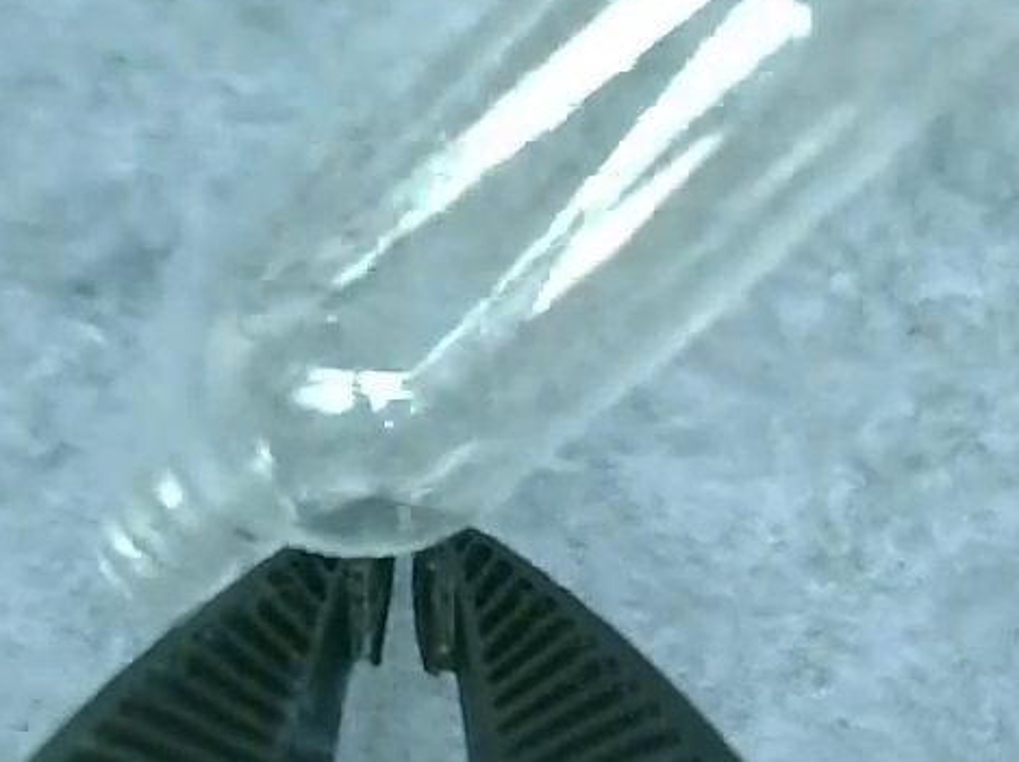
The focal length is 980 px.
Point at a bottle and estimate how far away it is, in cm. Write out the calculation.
Pixel: (718, 55)
Edges: (409, 94), (656, 368)
Span in the image = √((656 - 409)² + (368 - 94)²) = 369 px
Actual span ≈ 4.7 cm
Distance = focal length × actual span / span in the image = 980 × 4.7 / 369 = 12.5 cm
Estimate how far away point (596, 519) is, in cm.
13.2
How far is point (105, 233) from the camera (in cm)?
11.5
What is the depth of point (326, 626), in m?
0.103
